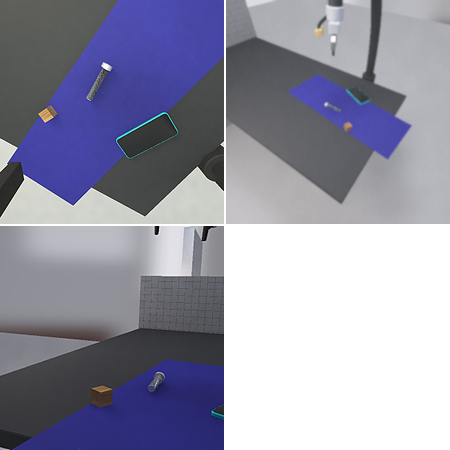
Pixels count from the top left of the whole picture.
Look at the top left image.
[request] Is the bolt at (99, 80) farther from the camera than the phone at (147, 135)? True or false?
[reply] false
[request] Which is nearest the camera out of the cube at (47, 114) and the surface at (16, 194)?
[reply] the cube at (47, 114)
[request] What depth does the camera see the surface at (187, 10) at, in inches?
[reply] around 13.1 in
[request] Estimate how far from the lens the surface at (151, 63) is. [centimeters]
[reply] around 36.5 cm
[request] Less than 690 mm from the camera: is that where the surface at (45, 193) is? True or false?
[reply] false
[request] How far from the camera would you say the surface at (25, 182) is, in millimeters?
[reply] around 1366 mm
